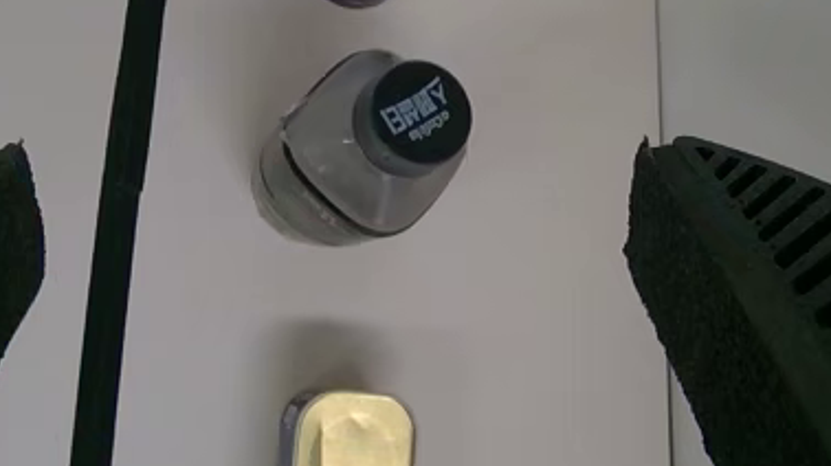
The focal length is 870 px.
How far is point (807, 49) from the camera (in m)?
0.433
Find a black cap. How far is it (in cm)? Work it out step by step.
Position in the image: (423, 117)
Edge pixels: (370, 113), (471, 113)
Apparent span = 471 - 370 = 101 px
True span ≈ 3.7 cm
Depth = focal length × true span / apparent span = 870 × 3.7 / 101 = 31.9 cm
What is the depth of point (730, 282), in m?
0.085
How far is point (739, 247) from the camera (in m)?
0.089
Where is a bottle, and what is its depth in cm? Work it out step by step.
Position in the image: (363, 154)
Edge pixels: (306, 97), (426, 210)
Apparent span = √((426 - 306)² + (210 - 97)²) = 165 px
True span ≈ 6.4 cm
Depth = focal length × true span / apparent span = 870 × 6.4 / 165 = 33.7 cm
